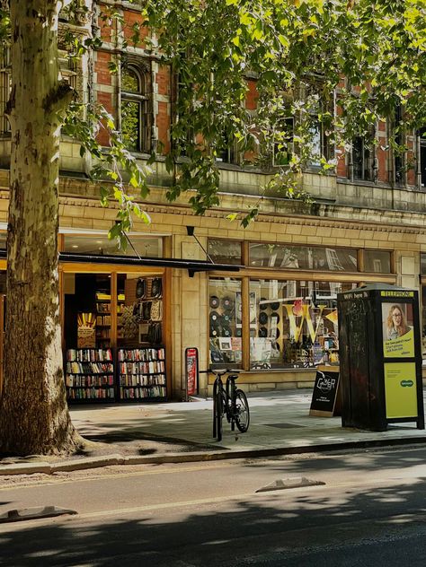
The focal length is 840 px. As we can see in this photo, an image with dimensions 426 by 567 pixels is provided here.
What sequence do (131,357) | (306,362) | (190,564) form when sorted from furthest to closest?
(306,362), (131,357), (190,564)

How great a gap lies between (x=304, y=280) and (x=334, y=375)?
294 inches

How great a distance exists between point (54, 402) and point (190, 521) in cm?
448

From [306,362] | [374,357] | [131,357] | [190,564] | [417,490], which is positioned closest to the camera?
[190,564]

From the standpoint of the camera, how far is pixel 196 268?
20.3 m

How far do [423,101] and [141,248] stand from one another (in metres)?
7.51

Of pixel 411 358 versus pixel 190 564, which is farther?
pixel 411 358

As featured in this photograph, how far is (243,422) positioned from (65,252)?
7.27 m

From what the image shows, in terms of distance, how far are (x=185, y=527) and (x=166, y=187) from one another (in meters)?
14.1

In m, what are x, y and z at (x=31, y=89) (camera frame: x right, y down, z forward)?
(-2.45, -2.63, 11.33)

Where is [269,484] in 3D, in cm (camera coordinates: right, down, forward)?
(61, 218, 903)

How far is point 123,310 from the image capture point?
2048 cm

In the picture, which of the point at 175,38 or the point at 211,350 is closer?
the point at 175,38

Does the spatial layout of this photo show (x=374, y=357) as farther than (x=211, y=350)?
No

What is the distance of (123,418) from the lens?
16422 millimetres

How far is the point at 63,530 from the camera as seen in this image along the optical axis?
6992mm

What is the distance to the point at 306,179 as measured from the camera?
77.3 feet

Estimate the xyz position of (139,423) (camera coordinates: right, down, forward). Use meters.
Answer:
(-1.36, 2.60, 15.55)

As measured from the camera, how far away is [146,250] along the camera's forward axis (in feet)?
68.0

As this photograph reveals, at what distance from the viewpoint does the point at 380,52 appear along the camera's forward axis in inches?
659

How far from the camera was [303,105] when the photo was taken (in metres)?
18.9

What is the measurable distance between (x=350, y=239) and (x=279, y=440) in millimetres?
12441

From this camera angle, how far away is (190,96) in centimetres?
1391
